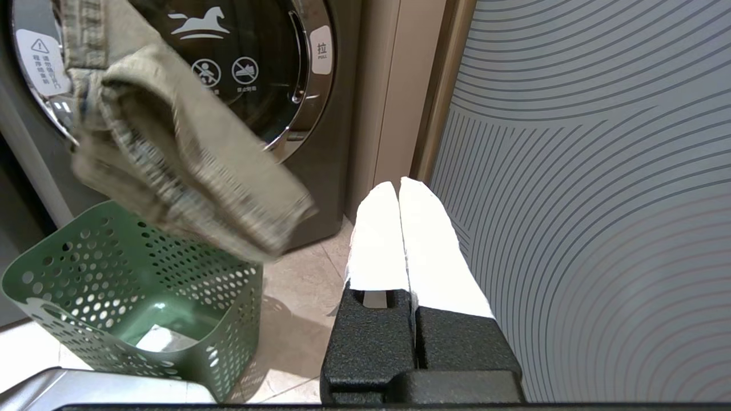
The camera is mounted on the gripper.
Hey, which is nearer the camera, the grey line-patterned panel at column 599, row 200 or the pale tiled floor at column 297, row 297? Closer: the grey line-patterned panel
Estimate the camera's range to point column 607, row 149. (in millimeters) I'd say 399 mm.
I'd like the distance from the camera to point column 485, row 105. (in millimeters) Point column 485, row 105 sits about 517 mm away.
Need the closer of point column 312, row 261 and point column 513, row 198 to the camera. Pretty sure it's point column 513, row 198.
